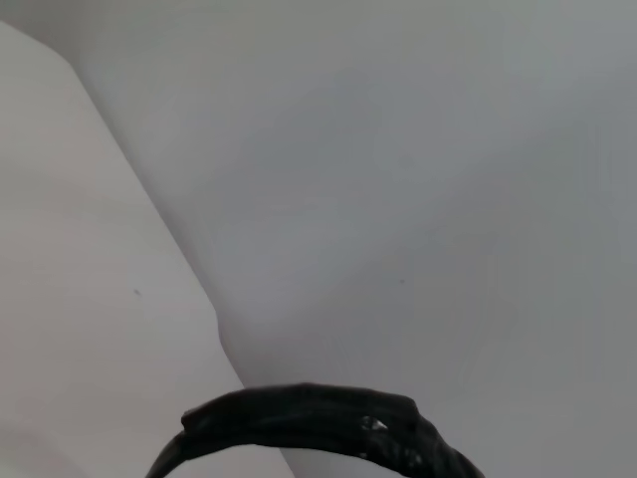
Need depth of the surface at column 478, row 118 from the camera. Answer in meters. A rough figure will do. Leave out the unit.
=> 0.49
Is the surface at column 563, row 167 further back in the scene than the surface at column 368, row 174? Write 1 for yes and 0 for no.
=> 0
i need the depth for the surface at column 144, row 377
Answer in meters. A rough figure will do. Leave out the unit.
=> 0.42
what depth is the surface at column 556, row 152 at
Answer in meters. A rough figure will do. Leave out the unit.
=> 0.46
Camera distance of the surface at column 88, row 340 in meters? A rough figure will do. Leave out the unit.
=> 0.40
